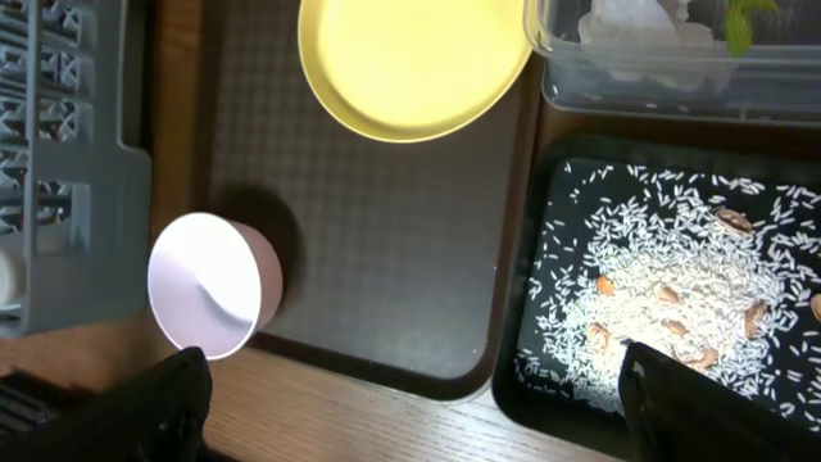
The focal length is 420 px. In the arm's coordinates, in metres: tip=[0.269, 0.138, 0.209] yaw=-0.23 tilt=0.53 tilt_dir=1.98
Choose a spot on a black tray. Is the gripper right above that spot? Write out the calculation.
Black tray: pixel (557, 416)
Going straight down, the gripper lands at: (507, 277)
Offset right in the picture ≈ 0.034 m
Offset up in the picture ≈ -0.094 m
Picture right, in the arm's axes = (cos(yaw), sin(yaw)) = (cos(-0.23), sin(-0.23)) = (0.974, -0.228)
Picture up, in the arm's axes = (-sin(yaw), cos(yaw)) = (0.228, 0.974)
Move = offset right × picture right + offset up × picture up = 0.034 × (0.974, -0.228) + (-0.094) × (0.228, 0.974) = (0.012, -0.099) m
Goal = tip + move = (0.269, 0.138) + (0.012, -0.099) = (0.281, 0.039) m
Distance to move = √(0.012² + (-0.099)²) = 0.100 m
Lined up (within 0.02 m)? 0.100 ≥ 0.02, so no
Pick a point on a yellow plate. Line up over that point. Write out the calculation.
Yellow plate: pixel (414, 62)
Going straight down, the gripper lands at: (507, 277)
Offset right in the picture ≈ -0.069 m
Offset up in the picture ≈ 0.159 m
Picture right, in the arm's axes = (cos(yaw), sin(yaw)) = (cos(-0.23), sin(-0.23)) = (0.974, -0.228)
Picture up, in the arm's axes = (-sin(yaw), cos(yaw)) = (0.228, 0.974)
Move = offset right × picture right + offset up × picture up = -0.069 × (0.974, -0.228) + 0.159 × (0.228, 0.974) = (-0.031, 0.171) m
Goal = tip + move = (0.269, 0.138) + (-0.031, 0.171) = (0.238, 0.309) m
Distance to move = √((-0.031)² + 0.171²) = 0.174 m
Lined up to begin with (within 0.02 m)? 0.174 ≥ 0.02, so no
